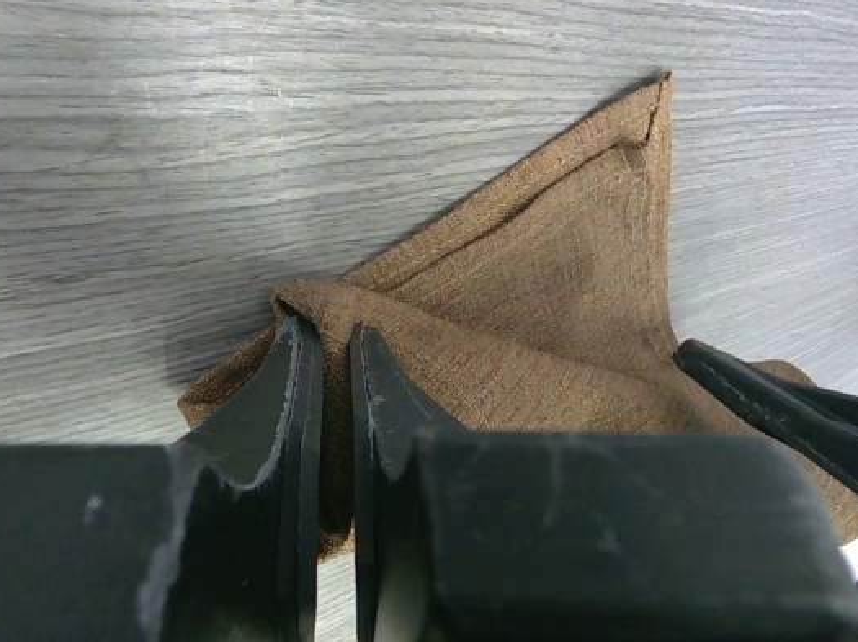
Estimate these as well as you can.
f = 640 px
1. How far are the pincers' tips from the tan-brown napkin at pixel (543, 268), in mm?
approx. 86 millimeters
